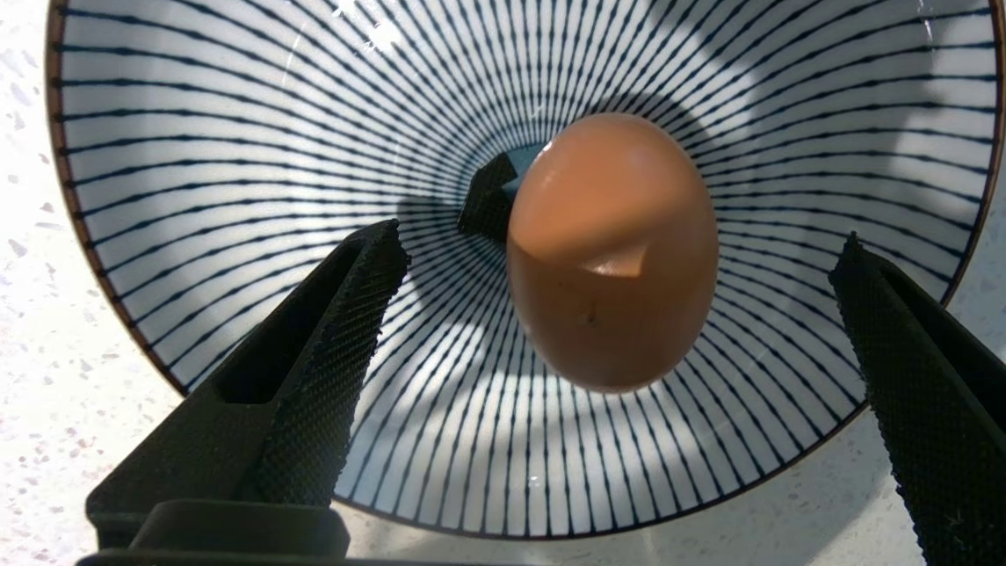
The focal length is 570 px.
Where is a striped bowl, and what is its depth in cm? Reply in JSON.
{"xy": [263, 96], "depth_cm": 12.0}
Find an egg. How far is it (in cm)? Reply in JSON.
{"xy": [611, 253], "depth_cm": 10.9}
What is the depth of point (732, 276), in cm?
15.1
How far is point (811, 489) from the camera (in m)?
0.200
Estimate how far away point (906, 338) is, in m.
0.094
